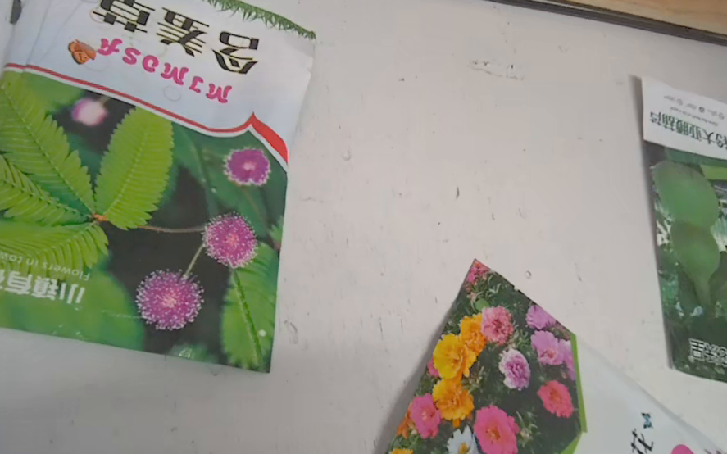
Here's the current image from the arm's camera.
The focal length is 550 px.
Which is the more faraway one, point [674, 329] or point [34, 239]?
point [674, 329]
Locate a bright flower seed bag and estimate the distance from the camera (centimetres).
[554, 447], 21.7 centimetres
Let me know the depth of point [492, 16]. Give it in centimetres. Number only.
32.2
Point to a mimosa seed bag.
[114, 183]
